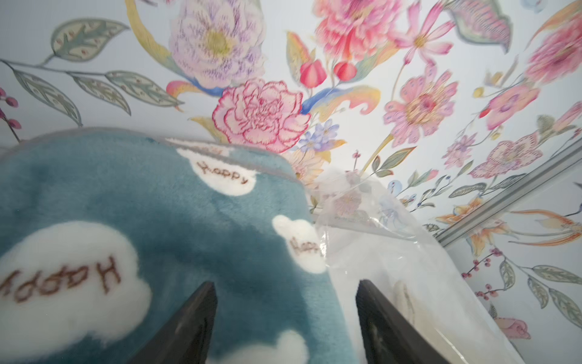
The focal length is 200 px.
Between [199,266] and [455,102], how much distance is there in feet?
1.645

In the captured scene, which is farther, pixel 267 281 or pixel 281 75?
pixel 281 75

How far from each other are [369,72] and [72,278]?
386mm

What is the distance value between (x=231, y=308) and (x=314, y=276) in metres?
0.074

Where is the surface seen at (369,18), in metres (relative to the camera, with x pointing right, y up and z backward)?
(0.110, 0.205, -0.279)

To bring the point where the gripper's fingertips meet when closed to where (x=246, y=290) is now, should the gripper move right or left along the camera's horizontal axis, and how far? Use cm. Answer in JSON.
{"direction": "left", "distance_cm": 2.9}

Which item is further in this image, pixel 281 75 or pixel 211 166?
pixel 281 75

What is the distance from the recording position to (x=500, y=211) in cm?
62.6

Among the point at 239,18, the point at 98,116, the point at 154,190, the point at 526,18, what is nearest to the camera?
the point at 154,190

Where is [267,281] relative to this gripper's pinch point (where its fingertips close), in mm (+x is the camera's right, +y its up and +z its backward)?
(-16, -20, -53)

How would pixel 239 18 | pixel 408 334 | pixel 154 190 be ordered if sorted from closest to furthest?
pixel 408 334 → pixel 154 190 → pixel 239 18

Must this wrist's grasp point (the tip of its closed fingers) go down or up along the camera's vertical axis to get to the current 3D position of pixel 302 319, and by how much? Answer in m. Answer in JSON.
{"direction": "down", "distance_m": 0.043}

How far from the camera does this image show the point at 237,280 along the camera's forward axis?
13.9 cm

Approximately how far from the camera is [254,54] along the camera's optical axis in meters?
0.279

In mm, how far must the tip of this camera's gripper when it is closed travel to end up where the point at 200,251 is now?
72

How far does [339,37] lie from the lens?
287 mm

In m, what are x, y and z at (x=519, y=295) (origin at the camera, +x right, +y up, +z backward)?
(0.633, -0.301, -0.558)

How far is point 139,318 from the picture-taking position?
104 mm

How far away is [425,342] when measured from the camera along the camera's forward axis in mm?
61

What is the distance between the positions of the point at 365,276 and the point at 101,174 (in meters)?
0.450

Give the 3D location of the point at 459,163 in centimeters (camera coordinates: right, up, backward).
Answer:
(43.3, 3.3, -51.8)

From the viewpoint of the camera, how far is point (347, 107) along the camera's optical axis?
36.1cm

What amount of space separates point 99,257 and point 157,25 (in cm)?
25.3

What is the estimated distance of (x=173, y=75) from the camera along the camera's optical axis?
0.275m

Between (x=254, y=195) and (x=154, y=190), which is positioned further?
(x=254, y=195)

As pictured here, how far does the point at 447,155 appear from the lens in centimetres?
49.0

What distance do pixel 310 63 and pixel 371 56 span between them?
96 mm
